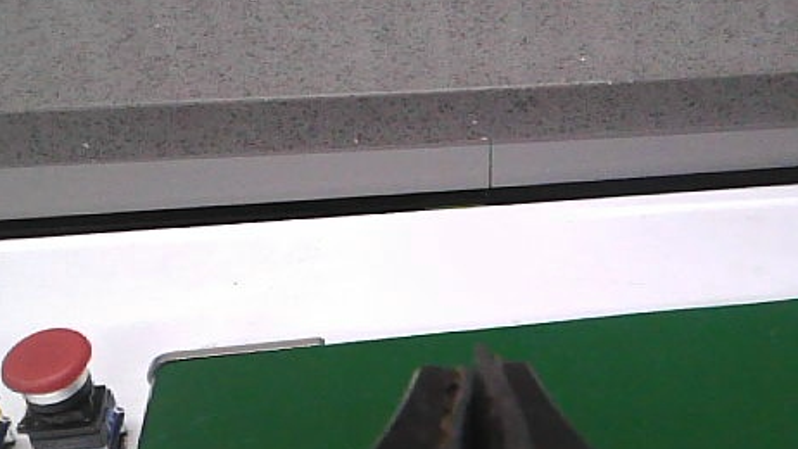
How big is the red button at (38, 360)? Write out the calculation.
Physical size ≈ 3.8 cm
Edge pixels: (4, 360), (88, 360)
Size in the image = 88 - 4 = 84 px
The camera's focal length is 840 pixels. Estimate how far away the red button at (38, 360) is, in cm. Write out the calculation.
Depth = focal length × physical size / size in the image = 840 × 3.8 / 84 = 38.0 cm
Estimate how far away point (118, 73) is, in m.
0.55
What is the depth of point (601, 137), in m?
0.57
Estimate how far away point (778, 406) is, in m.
0.37
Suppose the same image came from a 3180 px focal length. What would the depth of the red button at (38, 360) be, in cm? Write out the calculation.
Depth = focal length × physical size / size in the image = 3180 × 3.8 / 84 = 143.9 cm
